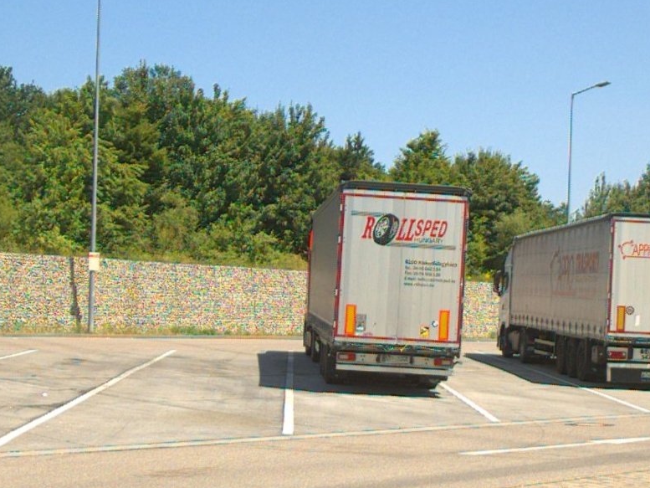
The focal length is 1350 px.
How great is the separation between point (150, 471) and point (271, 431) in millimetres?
5428

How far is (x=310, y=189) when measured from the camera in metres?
61.2

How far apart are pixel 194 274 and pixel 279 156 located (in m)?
9.97

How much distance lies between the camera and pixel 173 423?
19264 millimetres

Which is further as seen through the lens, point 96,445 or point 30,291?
point 30,291

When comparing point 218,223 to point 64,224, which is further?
point 218,223

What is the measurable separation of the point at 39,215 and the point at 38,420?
32.2 metres

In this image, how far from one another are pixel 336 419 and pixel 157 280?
30.8m

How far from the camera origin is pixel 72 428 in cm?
1821

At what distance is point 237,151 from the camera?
58.6 metres

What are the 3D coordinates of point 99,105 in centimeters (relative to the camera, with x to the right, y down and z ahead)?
(-914, -536, 5517)

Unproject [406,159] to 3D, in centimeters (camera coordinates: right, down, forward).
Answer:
(428, -423, 7133)

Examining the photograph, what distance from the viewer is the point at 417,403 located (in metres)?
24.9

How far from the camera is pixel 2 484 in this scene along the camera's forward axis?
1225 cm

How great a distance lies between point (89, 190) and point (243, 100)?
991 centimetres

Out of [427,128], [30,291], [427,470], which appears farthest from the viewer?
[427,128]

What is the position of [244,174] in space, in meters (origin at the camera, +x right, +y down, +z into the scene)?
(-3.44, -2.81, 57.94)

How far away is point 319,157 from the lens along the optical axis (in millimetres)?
63163

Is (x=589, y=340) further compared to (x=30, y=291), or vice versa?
(x=30, y=291)

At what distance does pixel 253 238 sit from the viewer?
2311 inches

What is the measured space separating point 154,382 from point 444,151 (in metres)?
46.0

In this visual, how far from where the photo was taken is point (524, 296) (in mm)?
43169

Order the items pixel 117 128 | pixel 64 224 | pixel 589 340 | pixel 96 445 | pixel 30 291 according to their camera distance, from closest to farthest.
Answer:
1. pixel 96 445
2. pixel 589 340
3. pixel 30 291
4. pixel 64 224
5. pixel 117 128
